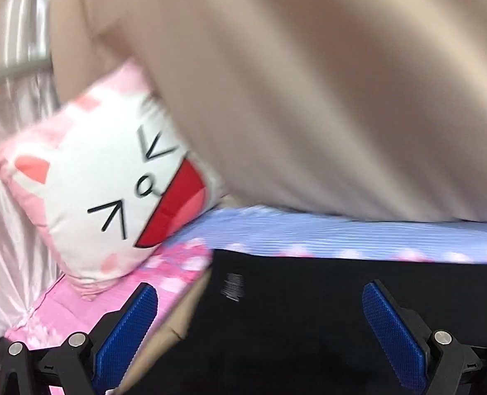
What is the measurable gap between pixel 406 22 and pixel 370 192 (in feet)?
0.89

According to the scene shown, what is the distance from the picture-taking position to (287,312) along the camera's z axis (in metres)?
0.30

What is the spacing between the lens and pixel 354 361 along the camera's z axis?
0.687ft

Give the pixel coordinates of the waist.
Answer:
(232,287)

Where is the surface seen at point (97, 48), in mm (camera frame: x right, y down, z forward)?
(-318, -324, 419)

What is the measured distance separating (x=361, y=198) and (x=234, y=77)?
0.28 meters

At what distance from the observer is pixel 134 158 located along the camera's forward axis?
15.24 inches

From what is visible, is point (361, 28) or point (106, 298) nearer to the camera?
point (361, 28)

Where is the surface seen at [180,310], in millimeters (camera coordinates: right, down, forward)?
(-92, 158, 332)

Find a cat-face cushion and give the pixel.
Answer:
[102,183]

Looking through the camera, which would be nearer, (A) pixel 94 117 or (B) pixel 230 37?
(B) pixel 230 37

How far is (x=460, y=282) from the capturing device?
26.0 cm

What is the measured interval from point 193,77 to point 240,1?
0.15m

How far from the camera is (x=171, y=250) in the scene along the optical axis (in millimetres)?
473

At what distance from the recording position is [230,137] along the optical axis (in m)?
0.43

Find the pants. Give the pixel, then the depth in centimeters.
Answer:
(300, 348), 24.3 centimeters

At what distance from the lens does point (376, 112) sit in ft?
0.97

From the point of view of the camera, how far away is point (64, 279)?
42.8 centimetres

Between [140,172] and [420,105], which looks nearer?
[420,105]

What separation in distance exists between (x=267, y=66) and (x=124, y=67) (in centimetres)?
32.0

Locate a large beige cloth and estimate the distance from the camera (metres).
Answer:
(342, 59), 0.273 metres
